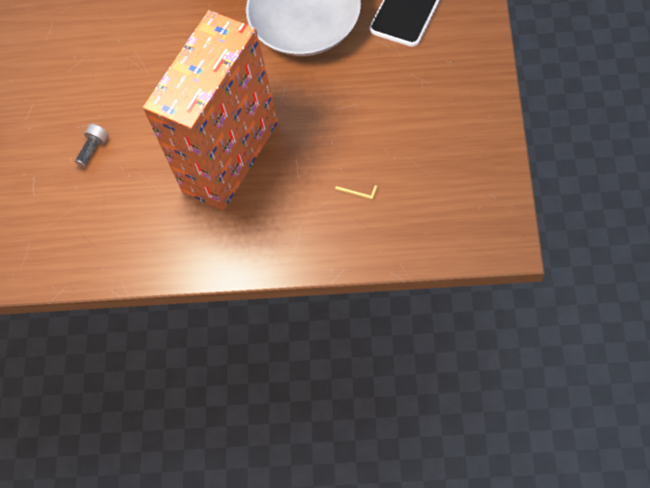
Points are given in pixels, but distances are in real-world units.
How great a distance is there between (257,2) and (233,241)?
1.190 feet

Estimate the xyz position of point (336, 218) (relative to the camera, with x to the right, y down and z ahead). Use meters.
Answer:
(0.015, -0.033, 1.278)

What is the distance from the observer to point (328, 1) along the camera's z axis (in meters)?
1.42

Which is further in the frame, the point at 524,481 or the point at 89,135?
the point at 524,481

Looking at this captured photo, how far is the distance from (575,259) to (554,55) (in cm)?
55.9

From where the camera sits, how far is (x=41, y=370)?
2.21 m

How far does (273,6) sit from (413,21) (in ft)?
0.67

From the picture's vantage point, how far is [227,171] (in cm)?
125.3

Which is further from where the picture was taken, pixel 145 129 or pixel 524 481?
pixel 524 481

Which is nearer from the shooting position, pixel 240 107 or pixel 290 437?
pixel 240 107

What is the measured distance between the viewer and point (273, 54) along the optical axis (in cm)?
139.4

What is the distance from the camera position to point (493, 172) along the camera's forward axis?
1.29 meters

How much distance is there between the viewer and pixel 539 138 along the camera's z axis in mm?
2350

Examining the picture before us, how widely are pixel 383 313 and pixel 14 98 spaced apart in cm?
104.7

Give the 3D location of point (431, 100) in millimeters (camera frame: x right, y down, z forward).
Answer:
(147, -197, 1341)

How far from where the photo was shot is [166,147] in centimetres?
119.6

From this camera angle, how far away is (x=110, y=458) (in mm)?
2112
